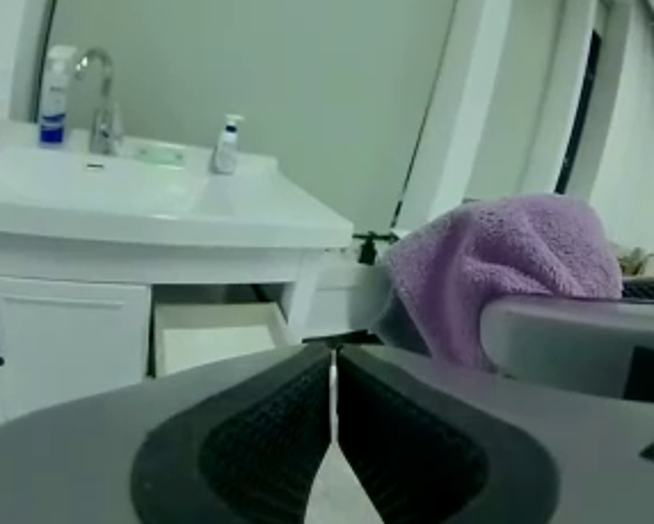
| nearest to cam (the surface at <181, 37>|the purple cloth seen at <497, 262>) | The purple cloth seen at <497, 262>. |
| nearest to cam (the surface at <604, 94>|the surface at <616, 213>) | The surface at <604, 94>. |
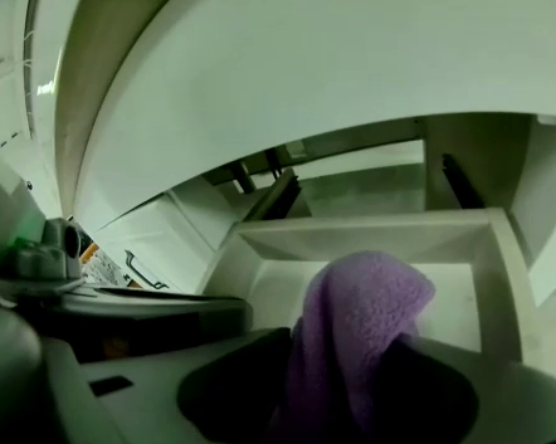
| nearest to cam (the purple cloth seen at <359, 293>|the surface at <405, 234>) | The purple cloth seen at <359, 293>. |
| nearest to cam (the surface at <204, 255>|the surface at <349, 310>) | The surface at <349, 310>. |
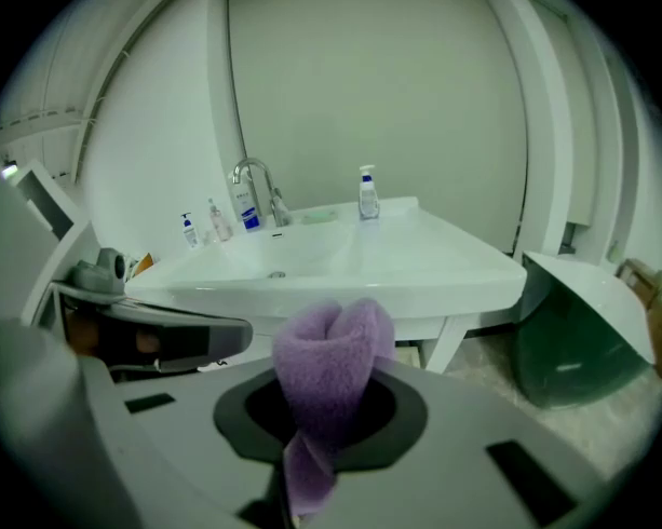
| nearest to cam (the surface at <410, 129>|the surface at <216, 288>) | The surface at <216, 288>. |
| nearest to cam (the surface at <388, 146>|the surface at <192, 333>) | The surface at <192, 333>. |
